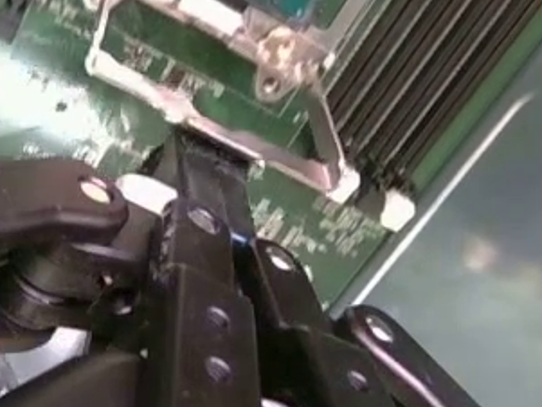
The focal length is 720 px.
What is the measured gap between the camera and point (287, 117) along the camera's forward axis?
21.9cm

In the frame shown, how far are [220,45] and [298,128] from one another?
0.117ft

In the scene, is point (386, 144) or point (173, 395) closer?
point (173, 395)

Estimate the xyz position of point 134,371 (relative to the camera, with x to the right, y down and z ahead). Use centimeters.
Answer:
(-1.6, 2.0, 8.2)

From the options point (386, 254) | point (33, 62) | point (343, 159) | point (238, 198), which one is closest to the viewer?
point (238, 198)

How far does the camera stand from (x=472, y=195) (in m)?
0.22

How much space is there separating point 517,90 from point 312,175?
6.5cm

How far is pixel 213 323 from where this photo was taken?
0.09 meters

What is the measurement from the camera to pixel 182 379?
0.08 m

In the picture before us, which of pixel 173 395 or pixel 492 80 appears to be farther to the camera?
pixel 492 80

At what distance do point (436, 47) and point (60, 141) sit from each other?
0.11m

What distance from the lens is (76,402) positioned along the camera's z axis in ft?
0.24

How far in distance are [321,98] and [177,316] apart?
0.455ft

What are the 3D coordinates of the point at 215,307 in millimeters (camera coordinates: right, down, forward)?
(-7, 14, 95)

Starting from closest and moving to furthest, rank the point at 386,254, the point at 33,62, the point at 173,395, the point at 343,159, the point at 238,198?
the point at 173,395 < the point at 238,198 < the point at 33,62 < the point at 343,159 < the point at 386,254

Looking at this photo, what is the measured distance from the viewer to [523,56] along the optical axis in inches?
8.81

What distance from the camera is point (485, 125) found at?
0.755 feet

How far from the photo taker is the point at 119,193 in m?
0.12

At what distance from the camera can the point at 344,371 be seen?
9.8cm

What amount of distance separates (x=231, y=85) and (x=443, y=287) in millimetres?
85

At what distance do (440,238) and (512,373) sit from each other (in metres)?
0.06

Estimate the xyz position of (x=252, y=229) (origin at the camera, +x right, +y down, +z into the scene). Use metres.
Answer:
(-0.004, 0.005, 0.143)

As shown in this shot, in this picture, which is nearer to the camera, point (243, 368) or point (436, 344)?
point (243, 368)
